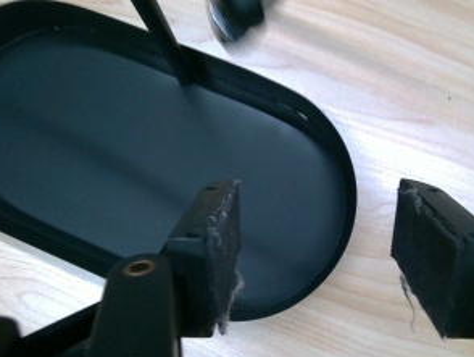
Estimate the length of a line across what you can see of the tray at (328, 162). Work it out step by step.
Physical size ≈ 16.1 cm
Edges: (96, 274), (183, 48)
Apparent size = √((183 - 96)² + (274 - 48)²) = 242 px
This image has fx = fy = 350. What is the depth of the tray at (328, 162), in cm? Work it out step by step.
Distance = focal length · physical size / apparent size = 350 · 16.1 / 242 = 23.3 cm
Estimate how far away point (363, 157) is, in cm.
25.1
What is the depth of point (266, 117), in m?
0.253
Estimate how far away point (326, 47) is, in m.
0.264
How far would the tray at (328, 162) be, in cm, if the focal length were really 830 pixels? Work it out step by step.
Distance = focal length · physical size / apparent size = 830 · 16.1 / 242 = 55.2 cm
